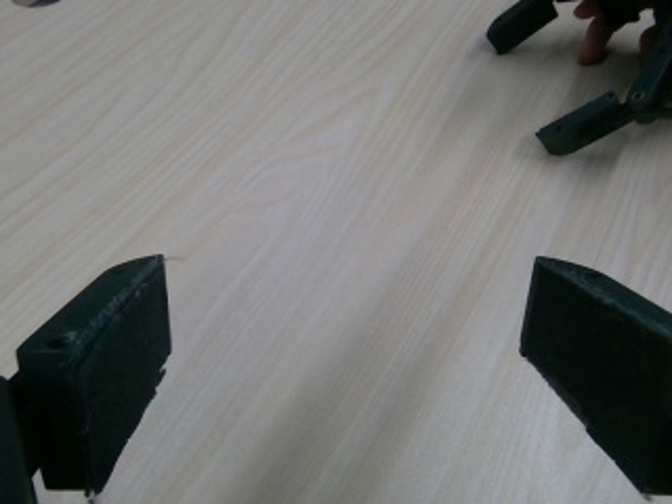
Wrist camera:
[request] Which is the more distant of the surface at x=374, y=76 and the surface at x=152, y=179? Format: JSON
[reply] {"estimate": "surface at x=374, y=76"}
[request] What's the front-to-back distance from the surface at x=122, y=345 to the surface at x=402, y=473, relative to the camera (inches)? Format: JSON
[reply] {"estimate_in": 4.2}
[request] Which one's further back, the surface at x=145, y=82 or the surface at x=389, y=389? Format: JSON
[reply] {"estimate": "surface at x=145, y=82"}
